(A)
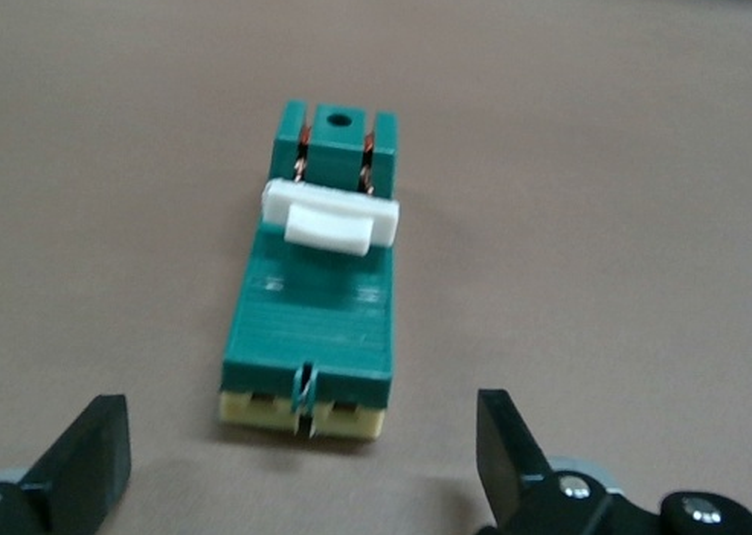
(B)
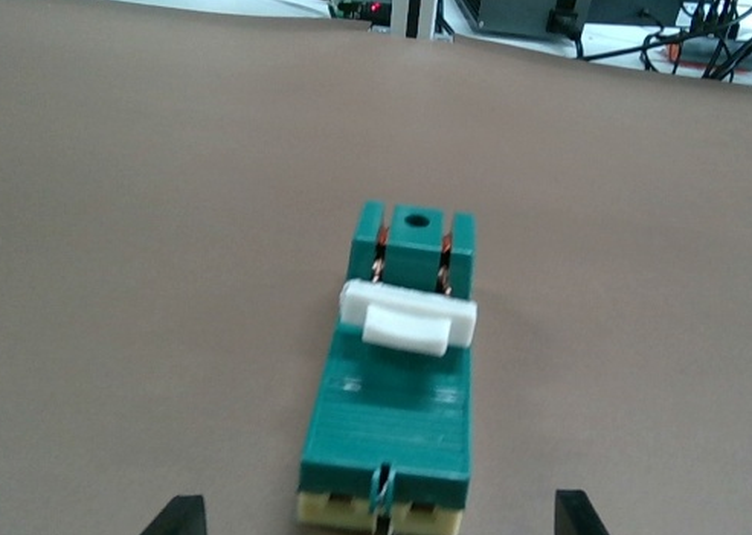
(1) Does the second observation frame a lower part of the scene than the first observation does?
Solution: no
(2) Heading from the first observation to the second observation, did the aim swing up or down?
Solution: up
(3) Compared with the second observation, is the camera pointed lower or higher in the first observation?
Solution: lower
